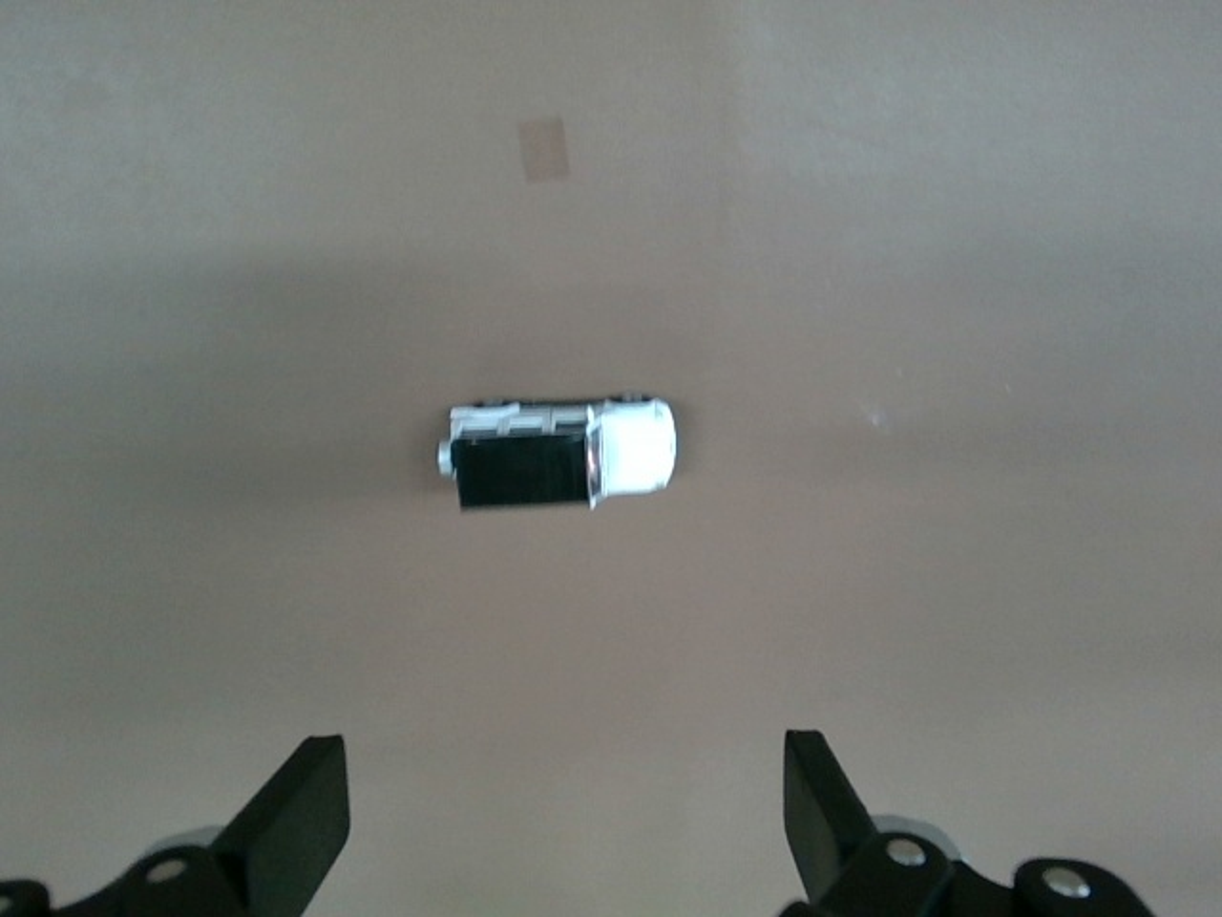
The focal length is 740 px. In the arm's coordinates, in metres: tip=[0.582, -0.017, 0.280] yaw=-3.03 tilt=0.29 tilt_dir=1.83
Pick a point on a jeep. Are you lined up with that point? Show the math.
Jeep: at (558, 453)
Going straight down, the gripper lands at: (575, 393)
Error right in the image ≈ -0.010 m
Error up in the image ≈ -0.020 m
Image right, in the arm's axes = (cos(yaw), sin(yaw)) = (cos(-3.03), sin(-3.03)) = (-0.994, -0.111)
Image up, in the arm's axes = (-sin(yaw), cos(yaw)) = (0.111, -0.994)
Move = error right × image right + error up × image up = -0.010 × (-0.994, -0.111) + (-0.020) × (0.111, -0.994) = (0.008, 0.021) m
Goal = tip + move = (0.582, -0.017) + (0.008, 0.021) = (0.590, 0.004) m
Length of the move = √(0.008² + 0.021²) = 0.022 m
Lined up (within 0.02 m)? 0.022 ≥ 0.02, so no
